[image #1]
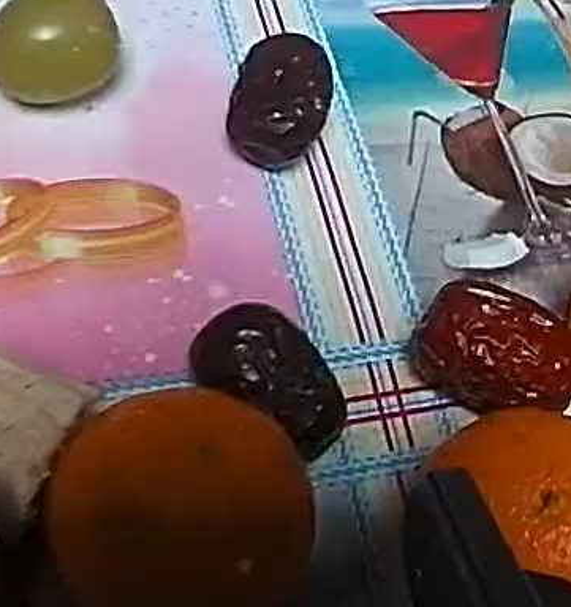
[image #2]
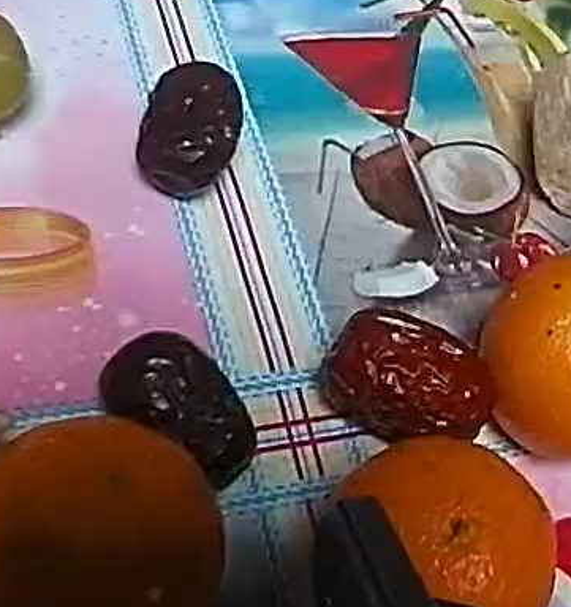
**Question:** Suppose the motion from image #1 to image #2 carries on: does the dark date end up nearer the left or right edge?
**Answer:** left

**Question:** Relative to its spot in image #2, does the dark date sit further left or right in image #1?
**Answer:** right

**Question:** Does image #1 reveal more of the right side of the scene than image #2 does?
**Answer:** no

